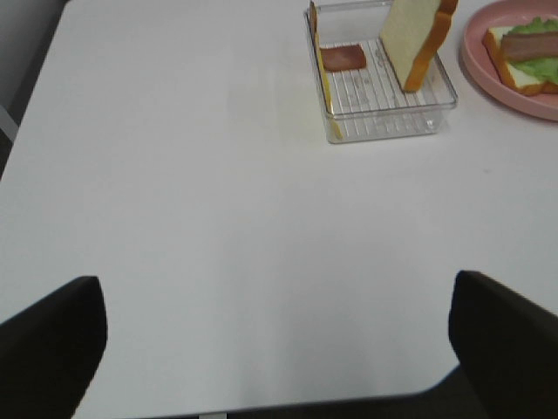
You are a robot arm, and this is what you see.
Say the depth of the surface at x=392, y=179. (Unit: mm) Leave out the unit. 438
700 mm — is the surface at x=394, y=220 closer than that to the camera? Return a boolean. True
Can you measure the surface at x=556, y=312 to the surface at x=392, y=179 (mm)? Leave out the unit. 178
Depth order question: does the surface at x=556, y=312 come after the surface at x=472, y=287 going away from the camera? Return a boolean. True
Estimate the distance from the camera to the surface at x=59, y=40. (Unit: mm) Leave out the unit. 587
